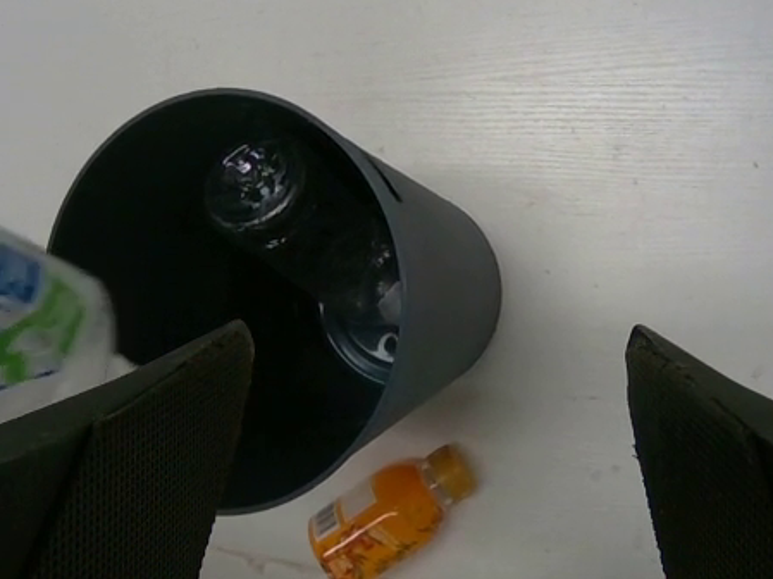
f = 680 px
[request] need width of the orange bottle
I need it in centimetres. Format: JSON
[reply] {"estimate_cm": 6.0}
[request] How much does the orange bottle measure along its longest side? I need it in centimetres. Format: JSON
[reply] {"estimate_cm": 12.1}
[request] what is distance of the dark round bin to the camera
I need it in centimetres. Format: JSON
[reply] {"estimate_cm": 36.6}
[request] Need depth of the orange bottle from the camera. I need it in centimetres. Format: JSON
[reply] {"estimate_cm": 46.8}
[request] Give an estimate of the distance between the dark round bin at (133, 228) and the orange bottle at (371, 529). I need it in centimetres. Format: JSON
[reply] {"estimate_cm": 25.6}
